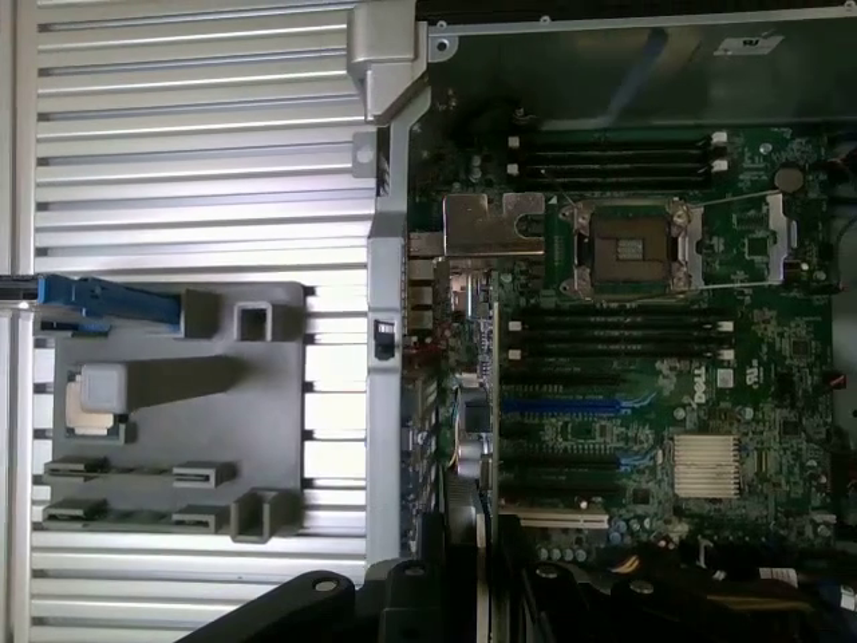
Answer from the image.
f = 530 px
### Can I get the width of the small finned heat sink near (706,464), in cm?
approximately 4.6 centimeters

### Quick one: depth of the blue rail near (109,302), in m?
approximately 0.327 meters

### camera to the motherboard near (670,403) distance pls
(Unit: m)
approximately 0.386 meters

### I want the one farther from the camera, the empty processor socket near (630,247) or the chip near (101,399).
the empty processor socket

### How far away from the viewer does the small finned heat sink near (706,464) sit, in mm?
approximately 372 millimeters

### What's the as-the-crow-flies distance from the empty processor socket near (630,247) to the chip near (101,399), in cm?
approximately 36.2 centimeters

